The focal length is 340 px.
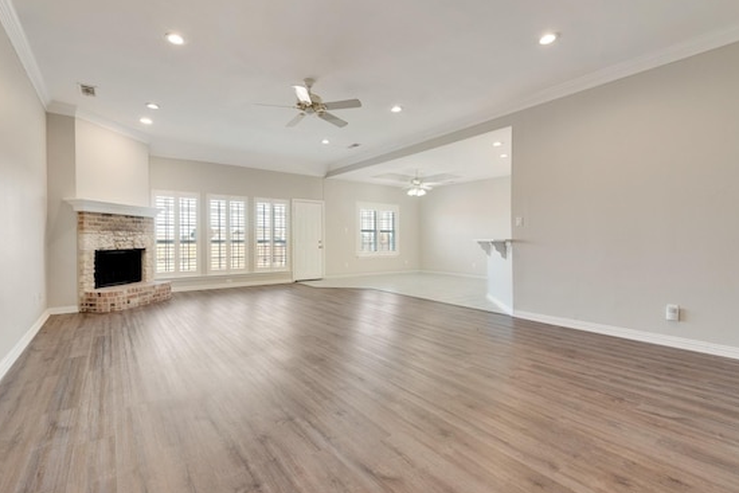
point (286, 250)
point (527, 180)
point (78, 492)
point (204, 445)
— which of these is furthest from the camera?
point (286, 250)

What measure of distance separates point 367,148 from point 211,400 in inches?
245

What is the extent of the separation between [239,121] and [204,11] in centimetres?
288

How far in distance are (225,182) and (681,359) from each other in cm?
807

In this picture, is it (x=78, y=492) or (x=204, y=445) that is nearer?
(x=78, y=492)

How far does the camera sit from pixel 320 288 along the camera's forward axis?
798cm

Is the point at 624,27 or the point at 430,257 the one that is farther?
the point at 430,257

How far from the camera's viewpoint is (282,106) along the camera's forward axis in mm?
4891

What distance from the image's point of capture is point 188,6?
2.72 metres

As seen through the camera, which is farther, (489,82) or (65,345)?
(489,82)

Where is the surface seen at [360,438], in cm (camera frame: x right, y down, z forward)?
(-6, 109, 198)

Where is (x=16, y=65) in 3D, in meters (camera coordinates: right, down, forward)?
(-3.58, -1.84, 3.17)

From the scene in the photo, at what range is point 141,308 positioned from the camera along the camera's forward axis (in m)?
5.46

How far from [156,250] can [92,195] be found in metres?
1.81

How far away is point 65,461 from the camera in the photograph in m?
1.69

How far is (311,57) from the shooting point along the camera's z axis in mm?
3585

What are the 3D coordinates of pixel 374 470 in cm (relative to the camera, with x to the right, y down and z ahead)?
(2, 109, 171)

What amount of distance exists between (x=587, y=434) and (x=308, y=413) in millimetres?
1670

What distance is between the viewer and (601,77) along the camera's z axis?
411 centimetres

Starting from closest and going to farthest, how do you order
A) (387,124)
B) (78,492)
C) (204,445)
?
(78,492) → (204,445) → (387,124)

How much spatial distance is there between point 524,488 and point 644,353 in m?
2.76

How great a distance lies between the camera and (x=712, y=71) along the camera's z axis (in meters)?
3.50

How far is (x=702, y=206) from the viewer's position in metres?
3.60
